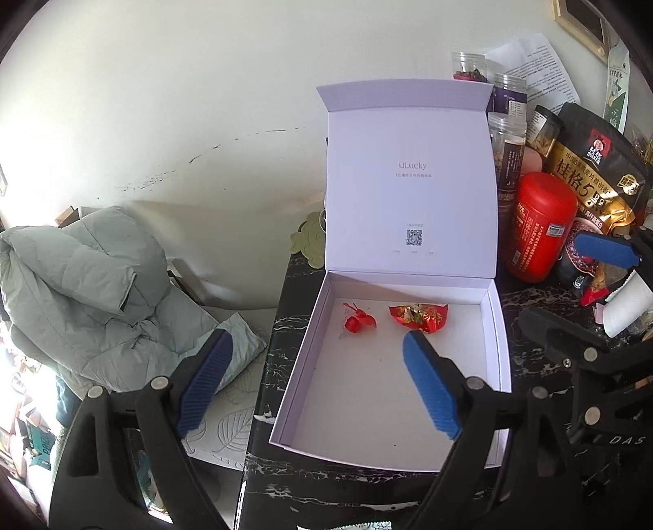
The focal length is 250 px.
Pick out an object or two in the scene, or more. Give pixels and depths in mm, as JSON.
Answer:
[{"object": "white box", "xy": [402, 379], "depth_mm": 255}, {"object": "red snack packet", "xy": [418, 316], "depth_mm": 287}, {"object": "small red candy", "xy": [356, 322], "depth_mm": 309}]

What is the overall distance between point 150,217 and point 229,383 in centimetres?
50.9

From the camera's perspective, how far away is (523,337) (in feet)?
0.801

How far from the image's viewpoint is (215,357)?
0.090 m

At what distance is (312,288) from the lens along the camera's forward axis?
15.40 inches

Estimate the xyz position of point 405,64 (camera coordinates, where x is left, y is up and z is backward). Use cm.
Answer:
(-14.2, 32.4, -29.8)

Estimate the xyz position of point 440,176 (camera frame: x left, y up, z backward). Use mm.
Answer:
(-150, 104, -271)

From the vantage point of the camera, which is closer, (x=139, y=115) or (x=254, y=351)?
(x=139, y=115)

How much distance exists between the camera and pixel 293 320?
0.355 m

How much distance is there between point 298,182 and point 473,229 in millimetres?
347

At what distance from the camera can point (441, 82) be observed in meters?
0.214

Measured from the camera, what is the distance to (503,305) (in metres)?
0.287

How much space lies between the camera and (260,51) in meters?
0.310

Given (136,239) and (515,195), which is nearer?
(515,195)

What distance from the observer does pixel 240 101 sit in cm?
38.0

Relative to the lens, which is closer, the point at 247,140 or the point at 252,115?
the point at 252,115

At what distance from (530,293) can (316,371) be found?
0.344m

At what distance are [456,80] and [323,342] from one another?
369 mm
